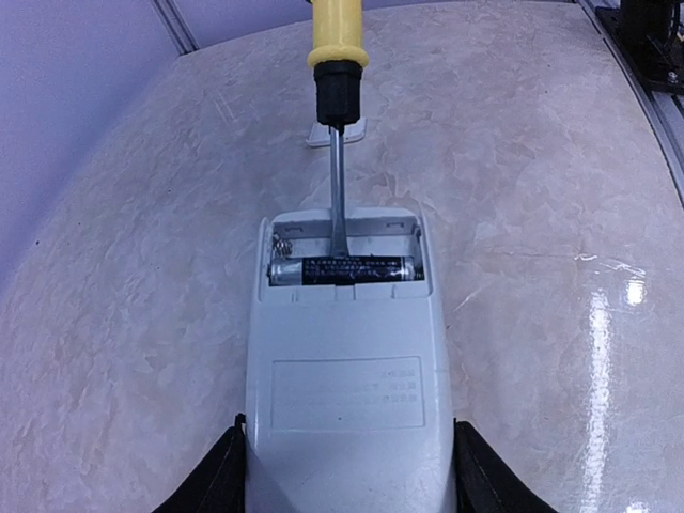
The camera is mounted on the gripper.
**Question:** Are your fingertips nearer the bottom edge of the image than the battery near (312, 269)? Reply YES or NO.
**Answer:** YES

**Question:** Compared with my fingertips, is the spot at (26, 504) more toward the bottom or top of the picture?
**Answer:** bottom

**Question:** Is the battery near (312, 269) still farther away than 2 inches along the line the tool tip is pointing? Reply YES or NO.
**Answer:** NO

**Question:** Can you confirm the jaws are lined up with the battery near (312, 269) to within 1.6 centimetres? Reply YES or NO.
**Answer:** NO

